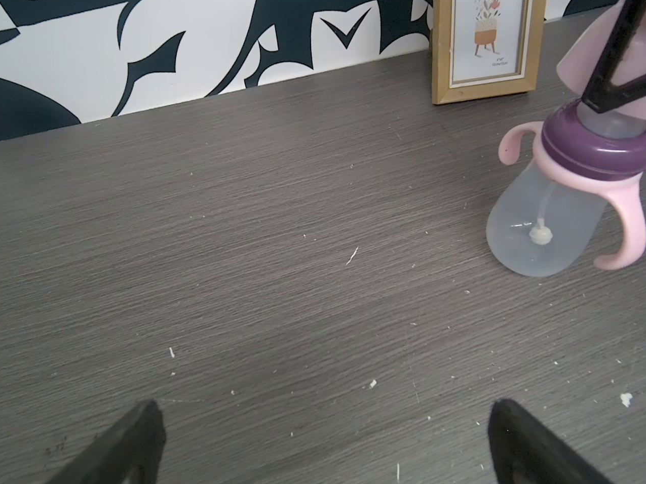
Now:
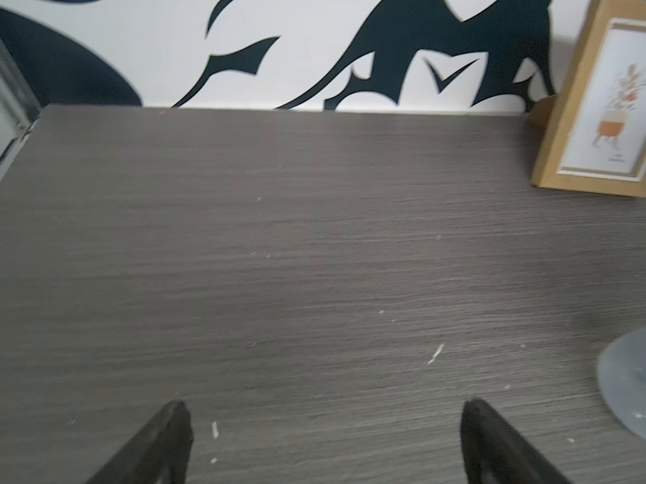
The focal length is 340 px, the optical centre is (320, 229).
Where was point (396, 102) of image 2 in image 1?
[310, 65]
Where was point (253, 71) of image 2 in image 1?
[172, 69]
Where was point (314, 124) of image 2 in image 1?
[237, 101]
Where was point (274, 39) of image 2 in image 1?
[181, 35]
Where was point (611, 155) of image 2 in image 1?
[494, 60]
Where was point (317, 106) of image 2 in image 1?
[239, 86]
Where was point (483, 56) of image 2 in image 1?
[373, 4]
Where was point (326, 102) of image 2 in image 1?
[247, 80]
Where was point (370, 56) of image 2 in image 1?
[272, 29]
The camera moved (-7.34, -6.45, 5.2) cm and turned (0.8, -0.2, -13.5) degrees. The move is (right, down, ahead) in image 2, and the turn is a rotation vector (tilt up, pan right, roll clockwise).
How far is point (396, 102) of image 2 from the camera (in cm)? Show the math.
Match in image 1: (310, 65)
Lens distortion: small, but non-square pixels can throw off triangulation
Depth ≈ 52.6 cm
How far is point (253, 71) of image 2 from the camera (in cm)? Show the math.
Match in image 1: (172, 69)
Lens distortion: small, but non-square pixels can throw off triangulation
Depth ≈ 46.3 cm
